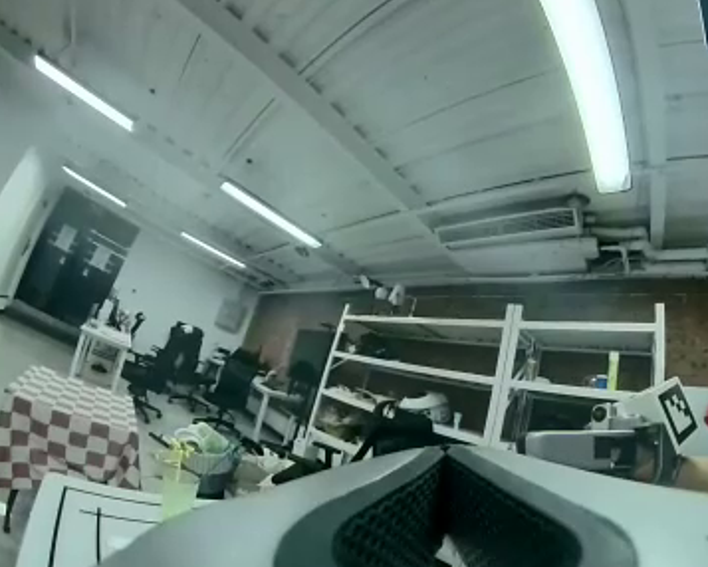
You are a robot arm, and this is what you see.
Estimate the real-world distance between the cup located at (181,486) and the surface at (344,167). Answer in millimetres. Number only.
2616
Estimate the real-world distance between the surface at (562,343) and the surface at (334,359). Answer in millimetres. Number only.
2381
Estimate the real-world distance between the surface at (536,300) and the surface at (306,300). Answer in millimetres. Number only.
3914
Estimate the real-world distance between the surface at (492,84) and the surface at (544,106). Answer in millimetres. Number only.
333
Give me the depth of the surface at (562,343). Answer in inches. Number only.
77.6
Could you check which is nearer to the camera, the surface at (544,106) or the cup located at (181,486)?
cup located at (181,486)
